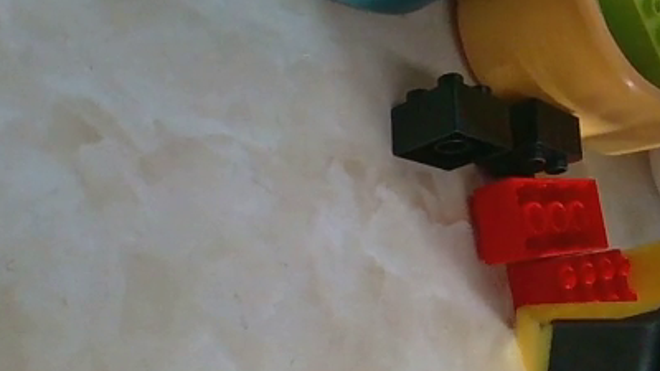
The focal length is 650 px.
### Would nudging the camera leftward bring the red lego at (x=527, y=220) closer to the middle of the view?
no

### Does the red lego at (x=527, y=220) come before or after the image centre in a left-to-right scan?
after

